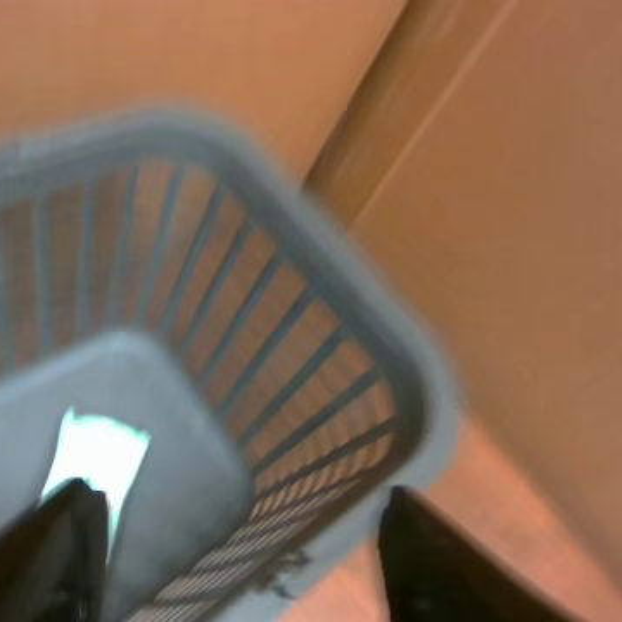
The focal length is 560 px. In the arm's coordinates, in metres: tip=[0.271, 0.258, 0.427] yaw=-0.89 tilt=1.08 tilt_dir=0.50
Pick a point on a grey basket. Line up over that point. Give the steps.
Grey basket: at (101, 270)
Spot straight below the gripper: below the picture
Gap right in the picture ≈ -0.025 m
Gap up in the picture ≈ 0.268 m
Picture right, in the arm's axes = (cos(yaw), sin(yaw)) = (cos(-0.89), sin(-0.89)) = (0.629, -0.777)
Picture up, in the arm's axes = (-sin(yaw), cos(yaw)) = (0.777, 0.629)
Move = gap right × picture right + gap up × picture up = -0.025 × (0.629, -0.777) + 0.268 × (0.777, 0.629) = (0.193, 0.188) m
Target = tip + move = (0.271, 0.258) + (0.193, 0.188) = (0.464, 0.446) m
Distance to move = √(0.193² + 0.188²) = 0.269 m
Already lined up (within 0.02 m)? 0.269 ≥ 0.02, so no
